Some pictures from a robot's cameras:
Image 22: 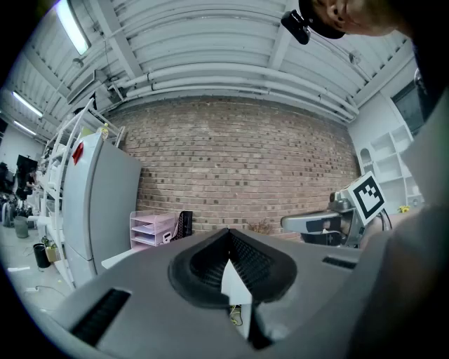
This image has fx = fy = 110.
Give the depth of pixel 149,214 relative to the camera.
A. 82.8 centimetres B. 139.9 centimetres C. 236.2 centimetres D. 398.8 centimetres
A
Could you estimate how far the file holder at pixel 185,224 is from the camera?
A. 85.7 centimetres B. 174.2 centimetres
A
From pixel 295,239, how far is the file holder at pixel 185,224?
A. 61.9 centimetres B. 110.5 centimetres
B
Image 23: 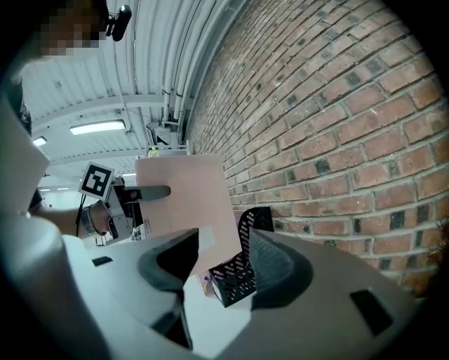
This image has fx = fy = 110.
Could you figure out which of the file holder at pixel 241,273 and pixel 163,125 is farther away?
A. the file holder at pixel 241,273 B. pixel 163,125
B
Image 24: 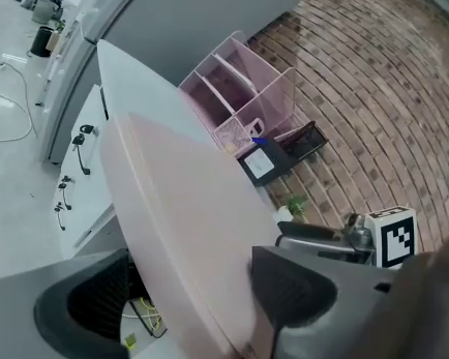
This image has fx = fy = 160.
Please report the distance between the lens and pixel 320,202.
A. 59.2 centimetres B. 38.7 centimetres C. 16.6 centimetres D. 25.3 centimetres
A
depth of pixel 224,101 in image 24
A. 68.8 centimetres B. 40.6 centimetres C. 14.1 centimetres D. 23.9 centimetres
B
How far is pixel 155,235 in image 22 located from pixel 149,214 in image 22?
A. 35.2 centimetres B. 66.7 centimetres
A
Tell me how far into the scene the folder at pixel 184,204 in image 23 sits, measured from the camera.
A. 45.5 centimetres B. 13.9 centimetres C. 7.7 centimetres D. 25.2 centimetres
D
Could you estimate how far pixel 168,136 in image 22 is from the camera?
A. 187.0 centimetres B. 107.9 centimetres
B
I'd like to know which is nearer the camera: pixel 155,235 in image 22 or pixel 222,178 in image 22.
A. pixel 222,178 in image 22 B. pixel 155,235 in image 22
B
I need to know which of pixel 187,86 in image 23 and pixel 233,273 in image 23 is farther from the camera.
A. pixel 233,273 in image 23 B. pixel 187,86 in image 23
B
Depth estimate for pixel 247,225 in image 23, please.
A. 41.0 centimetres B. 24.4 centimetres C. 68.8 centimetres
A
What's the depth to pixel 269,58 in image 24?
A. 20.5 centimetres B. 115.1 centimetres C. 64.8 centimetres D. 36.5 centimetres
C
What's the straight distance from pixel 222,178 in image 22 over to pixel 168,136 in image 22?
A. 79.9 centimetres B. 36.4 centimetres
A
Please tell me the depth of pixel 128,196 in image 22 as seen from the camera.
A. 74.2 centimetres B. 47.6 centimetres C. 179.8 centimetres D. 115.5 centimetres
A
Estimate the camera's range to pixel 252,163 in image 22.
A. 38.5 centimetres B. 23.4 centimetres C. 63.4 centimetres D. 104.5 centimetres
D
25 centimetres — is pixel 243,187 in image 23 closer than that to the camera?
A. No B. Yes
A
